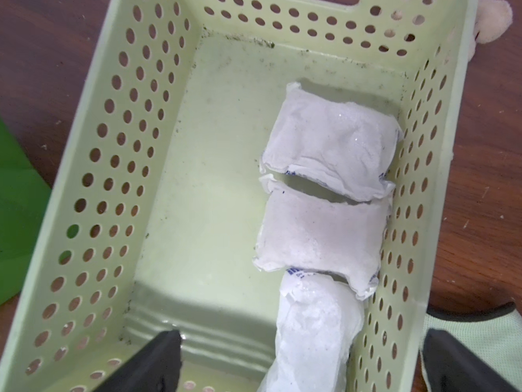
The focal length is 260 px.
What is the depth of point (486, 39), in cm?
22.3
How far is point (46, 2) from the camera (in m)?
0.262
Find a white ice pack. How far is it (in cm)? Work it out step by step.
Location: (333, 141)
Edges: (274, 125), (388, 166)
Apparent span = √((388 - 274)² + (166 - 125)²) = 121 px
Actual span ≈ 9.1 cm
Distance from the camera = focal length · actual span / apparent span = 260 · 9.1 / 121 = 19.6 cm
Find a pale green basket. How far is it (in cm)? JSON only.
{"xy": [142, 266], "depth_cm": 22.4}
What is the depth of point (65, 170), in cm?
14.9
